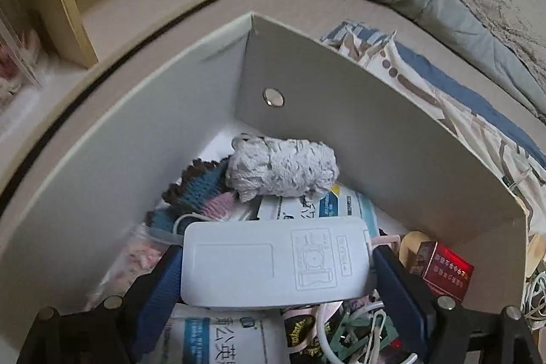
Do you think the white yarn ball is narrow enough for the gripper fingers if they open to 80 millimeters?
Yes.

Which direction must the white storage box at [185, 112] be moved, horizontally, to be centred in the photograph?
right

